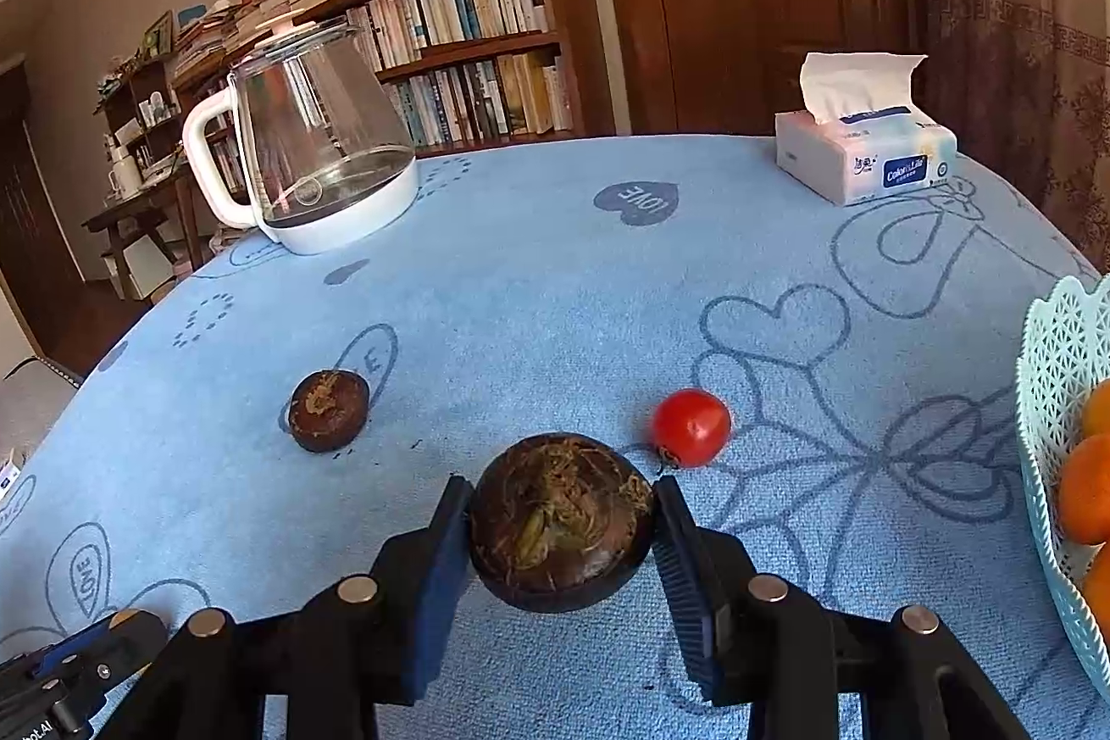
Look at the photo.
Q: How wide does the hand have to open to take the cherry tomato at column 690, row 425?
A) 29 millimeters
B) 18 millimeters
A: A
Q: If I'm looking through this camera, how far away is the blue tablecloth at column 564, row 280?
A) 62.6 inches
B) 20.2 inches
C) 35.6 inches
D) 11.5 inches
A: D
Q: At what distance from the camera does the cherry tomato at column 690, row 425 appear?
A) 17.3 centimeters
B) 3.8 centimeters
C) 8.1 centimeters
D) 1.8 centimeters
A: A
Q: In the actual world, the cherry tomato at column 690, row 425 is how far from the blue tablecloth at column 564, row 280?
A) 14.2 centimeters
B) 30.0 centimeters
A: A
